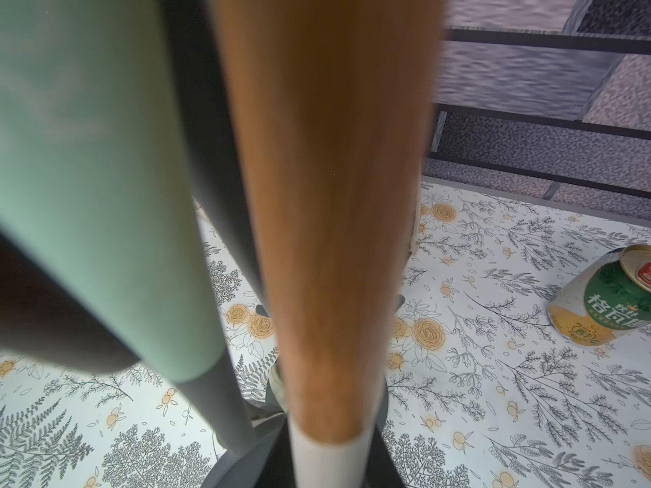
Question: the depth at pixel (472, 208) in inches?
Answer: 18.4in.

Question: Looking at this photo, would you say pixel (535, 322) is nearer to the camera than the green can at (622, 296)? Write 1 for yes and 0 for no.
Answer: 0

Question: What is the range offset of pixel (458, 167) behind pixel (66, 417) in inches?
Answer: 7.8in.

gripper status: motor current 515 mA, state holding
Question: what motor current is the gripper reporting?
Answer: 515 mA

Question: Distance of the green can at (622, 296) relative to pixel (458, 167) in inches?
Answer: 12.4in.

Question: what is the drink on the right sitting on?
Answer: a white floral-patterned surface

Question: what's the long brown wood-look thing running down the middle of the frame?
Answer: a wood-look handle or rod

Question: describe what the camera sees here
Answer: Blurry wood-look and mint green rods fill the foreground over a white surface printed with flowers and leaves, with a green and yellow can at the right and dark horizontal bars at the top right.

